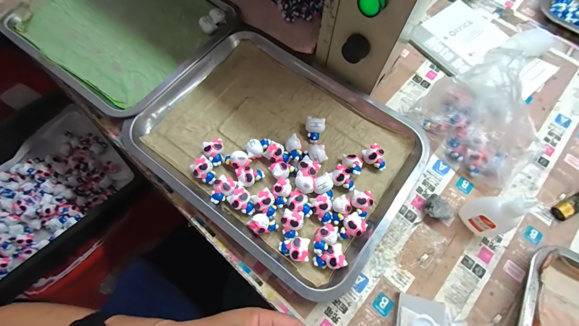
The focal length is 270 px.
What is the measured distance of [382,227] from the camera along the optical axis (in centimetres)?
31.3

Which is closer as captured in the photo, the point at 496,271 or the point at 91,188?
the point at 496,271

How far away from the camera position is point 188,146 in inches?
14.41

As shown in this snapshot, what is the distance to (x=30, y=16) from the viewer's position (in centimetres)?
44.6

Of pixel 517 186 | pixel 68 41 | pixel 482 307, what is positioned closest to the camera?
pixel 482 307

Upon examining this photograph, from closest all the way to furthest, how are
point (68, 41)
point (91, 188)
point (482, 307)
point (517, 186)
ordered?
point (482, 307) → point (517, 186) → point (68, 41) → point (91, 188)

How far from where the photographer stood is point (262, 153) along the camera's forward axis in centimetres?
34.9

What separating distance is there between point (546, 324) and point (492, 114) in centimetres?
24.3

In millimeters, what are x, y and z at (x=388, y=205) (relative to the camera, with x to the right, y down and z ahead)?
(120, 51, 325)

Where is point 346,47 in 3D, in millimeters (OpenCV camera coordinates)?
(70, -142, 332)

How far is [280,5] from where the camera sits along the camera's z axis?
44.7cm

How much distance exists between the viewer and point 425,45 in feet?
1.417

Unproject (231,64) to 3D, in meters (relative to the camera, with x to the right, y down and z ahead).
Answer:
(-0.090, -0.152, 0.415)

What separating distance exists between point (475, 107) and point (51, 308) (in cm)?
51.7

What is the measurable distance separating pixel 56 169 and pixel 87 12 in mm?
337

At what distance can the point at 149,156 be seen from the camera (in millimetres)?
350

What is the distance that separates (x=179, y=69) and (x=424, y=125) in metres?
0.354

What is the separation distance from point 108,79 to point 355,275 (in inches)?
17.01

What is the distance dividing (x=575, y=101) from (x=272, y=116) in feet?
1.504

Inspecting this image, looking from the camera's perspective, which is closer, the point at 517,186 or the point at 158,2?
the point at 517,186

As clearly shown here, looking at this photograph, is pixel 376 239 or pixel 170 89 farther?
pixel 170 89

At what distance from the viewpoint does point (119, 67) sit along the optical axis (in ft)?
1.348

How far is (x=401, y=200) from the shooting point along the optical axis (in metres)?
0.325
